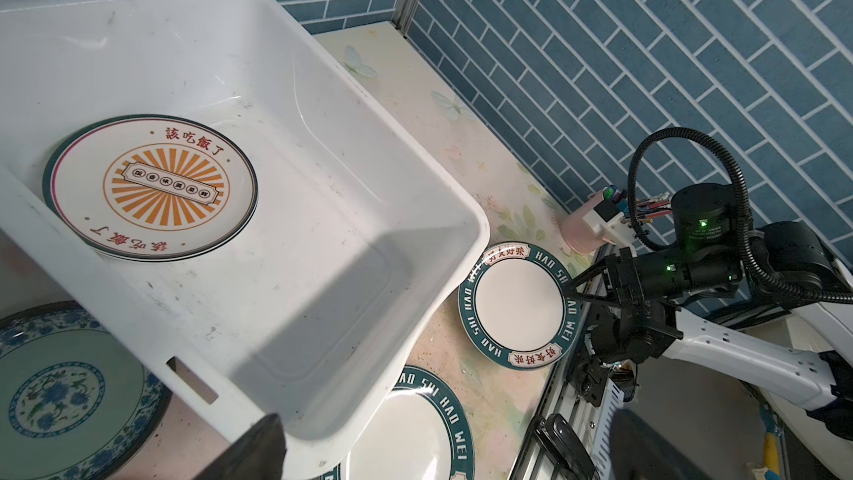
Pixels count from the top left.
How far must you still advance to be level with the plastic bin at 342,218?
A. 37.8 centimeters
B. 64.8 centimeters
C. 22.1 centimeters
A

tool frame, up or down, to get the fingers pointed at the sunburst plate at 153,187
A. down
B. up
A

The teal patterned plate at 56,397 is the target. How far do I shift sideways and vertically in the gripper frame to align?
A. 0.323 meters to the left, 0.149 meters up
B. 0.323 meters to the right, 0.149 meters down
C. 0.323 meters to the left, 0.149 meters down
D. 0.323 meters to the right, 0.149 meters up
C

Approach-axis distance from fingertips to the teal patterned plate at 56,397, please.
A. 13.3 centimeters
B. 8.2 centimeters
A

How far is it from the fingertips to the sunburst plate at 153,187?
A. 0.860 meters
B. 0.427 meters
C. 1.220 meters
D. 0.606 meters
B

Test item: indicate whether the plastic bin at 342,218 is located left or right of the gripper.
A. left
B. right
A

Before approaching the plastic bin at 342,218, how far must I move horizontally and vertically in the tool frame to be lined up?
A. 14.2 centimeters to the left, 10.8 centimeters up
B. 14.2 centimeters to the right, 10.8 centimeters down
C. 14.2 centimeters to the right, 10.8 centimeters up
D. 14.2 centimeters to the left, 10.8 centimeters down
D

